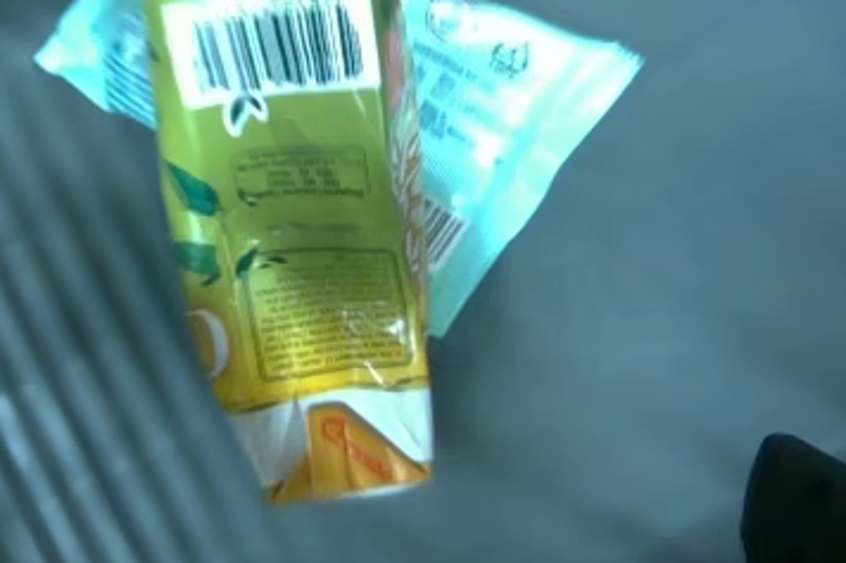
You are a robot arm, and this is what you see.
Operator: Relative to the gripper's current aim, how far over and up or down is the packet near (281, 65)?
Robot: 1 centimetre left and 3 centimetres up.
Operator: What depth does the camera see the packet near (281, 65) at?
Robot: 14 centimetres.
